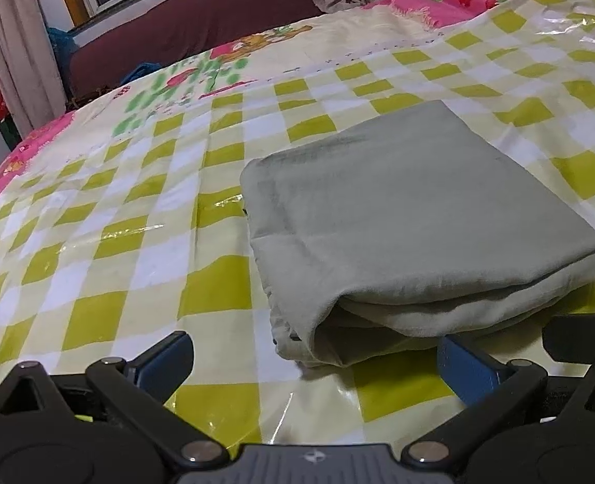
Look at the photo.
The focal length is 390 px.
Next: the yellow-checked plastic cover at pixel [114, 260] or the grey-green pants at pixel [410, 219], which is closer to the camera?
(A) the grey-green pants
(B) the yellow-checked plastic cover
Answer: (A)
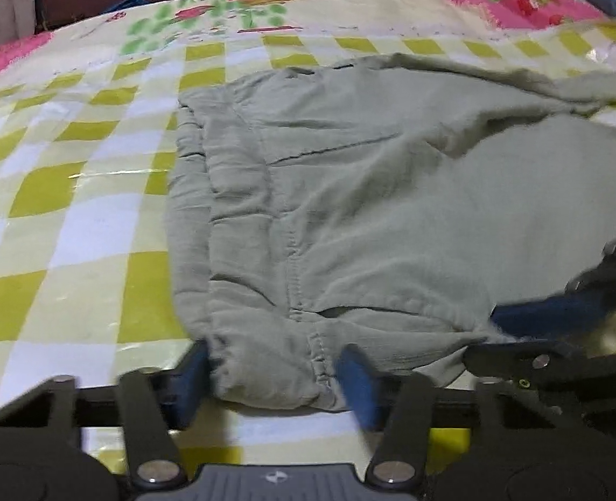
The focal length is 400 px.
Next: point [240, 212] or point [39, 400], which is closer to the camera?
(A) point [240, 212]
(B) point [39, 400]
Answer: (B)
